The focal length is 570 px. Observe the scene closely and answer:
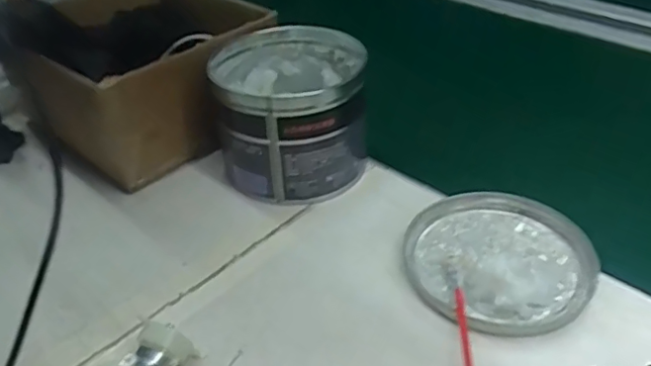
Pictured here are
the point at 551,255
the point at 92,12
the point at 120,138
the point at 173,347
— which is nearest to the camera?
the point at 173,347

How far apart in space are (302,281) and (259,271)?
0.106 ft

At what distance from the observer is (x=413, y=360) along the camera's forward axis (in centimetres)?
35.4

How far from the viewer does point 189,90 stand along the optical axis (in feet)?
1.550

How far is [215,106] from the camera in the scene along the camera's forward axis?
0.485 m

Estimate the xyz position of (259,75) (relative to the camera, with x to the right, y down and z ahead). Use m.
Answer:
(-0.061, -0.100, 0.530)

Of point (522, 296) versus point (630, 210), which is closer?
point (522, 296)

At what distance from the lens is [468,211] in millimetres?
451

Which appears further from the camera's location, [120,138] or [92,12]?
[92,12]

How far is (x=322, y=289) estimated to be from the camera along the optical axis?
1.321 feet

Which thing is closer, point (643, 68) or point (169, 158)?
point (169, 158)

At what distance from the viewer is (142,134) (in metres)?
0.471

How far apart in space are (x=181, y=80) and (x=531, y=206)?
298 millimetres

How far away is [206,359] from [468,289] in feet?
0.585

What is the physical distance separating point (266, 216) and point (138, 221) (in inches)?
4.53

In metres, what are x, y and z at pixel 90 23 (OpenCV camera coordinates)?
(-0.242, -0.165, 0.588)

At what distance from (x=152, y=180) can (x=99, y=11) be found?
0.221 meters

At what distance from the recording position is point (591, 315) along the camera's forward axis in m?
0.367

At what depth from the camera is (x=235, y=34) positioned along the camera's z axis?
48.9cm

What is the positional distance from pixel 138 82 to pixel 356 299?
238 mm

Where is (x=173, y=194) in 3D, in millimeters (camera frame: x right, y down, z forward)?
(-132, 10, 498)

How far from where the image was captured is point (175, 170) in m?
0.507

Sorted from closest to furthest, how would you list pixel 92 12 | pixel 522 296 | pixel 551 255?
pixel 522 296 < pixel 551 255 < pixel 92 12
